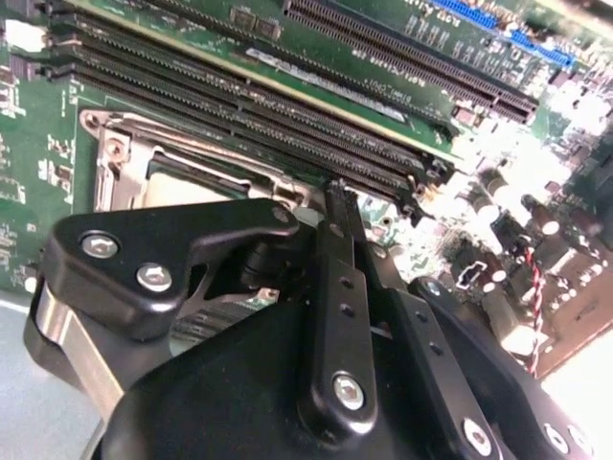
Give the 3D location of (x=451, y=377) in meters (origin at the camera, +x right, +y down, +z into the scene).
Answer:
(0.030, 0.030, 0.076)

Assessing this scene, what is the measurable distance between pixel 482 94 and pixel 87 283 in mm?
126

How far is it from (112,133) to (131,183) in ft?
0.07

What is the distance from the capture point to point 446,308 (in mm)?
110

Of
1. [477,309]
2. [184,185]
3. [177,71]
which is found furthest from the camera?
[477,309]

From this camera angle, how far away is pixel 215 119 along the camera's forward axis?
0.14 m

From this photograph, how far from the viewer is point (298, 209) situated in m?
0.13

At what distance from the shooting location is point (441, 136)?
12.7 centimetres

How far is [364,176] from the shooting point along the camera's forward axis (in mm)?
150

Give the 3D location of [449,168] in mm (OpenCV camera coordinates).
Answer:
(50, -21, 132)

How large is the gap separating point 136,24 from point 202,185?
66 millimetres

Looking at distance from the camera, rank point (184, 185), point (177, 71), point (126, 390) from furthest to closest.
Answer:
point (184, 185) > point (177, 71) > point (126, 390)

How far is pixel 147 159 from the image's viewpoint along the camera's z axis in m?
0.15

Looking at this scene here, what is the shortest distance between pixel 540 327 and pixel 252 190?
135 mm

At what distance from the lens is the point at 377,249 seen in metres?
0.13

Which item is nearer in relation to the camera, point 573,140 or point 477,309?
point 573,140

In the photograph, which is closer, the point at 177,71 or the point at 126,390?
the point at 126,390

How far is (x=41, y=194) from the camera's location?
0.555ft

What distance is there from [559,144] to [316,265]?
0.11 m

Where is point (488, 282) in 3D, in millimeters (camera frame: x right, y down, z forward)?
(80, 24, 164)

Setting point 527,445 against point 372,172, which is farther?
point 372,172

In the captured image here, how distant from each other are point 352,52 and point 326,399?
11.1 centimetres

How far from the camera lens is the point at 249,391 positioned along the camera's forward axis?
6.3cm
